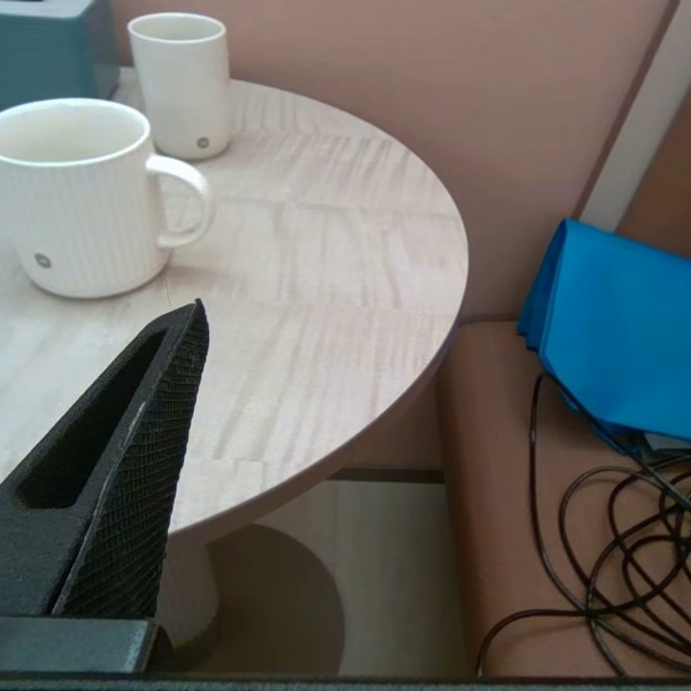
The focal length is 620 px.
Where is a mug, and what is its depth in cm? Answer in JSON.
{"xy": [76, 196], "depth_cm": 33.2}
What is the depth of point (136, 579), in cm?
8.2
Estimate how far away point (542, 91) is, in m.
0.714
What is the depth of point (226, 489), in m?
0.292
